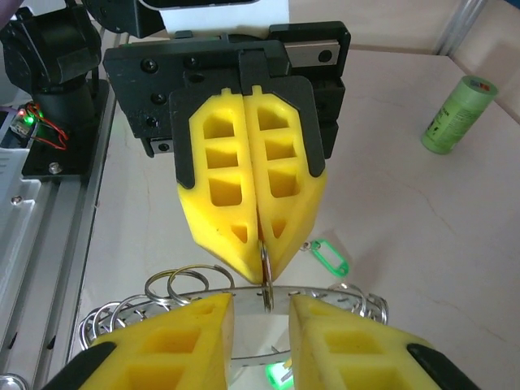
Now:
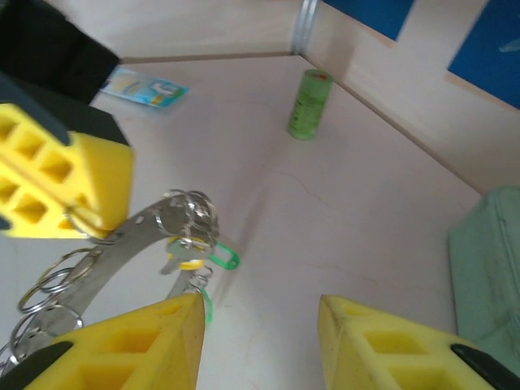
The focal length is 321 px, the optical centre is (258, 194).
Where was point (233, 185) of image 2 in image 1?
[353, 188]
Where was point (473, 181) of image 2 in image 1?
out of view
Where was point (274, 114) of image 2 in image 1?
[408, 118]
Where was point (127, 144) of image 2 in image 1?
moved
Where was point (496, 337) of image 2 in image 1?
out of view
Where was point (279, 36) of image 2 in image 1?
[428, 31]
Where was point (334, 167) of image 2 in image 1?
[470, 192]
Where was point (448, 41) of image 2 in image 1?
out of view
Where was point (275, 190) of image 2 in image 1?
[398, 203]
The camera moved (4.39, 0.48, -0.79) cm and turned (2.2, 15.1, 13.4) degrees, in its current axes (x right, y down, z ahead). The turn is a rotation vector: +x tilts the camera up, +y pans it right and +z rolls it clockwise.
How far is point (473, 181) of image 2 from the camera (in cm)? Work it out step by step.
Match in image 1: out of view, so can't triangulate
Depth by eye ≈ 57.7 cm
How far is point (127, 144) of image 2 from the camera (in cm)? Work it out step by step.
Match in image 1: it moved, so can't triangulate
Depth by eye ≈ 14.7 cm
